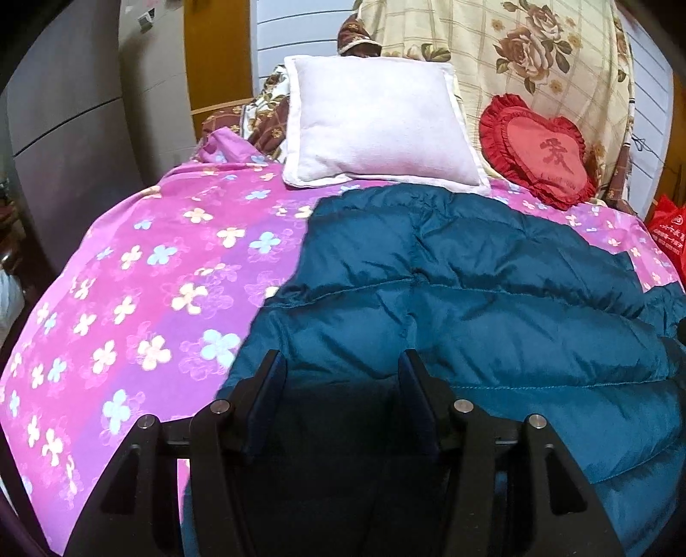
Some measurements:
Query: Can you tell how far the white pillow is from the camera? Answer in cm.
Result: 41.7
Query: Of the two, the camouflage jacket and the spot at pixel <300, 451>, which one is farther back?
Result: No camouflage jacket in this image
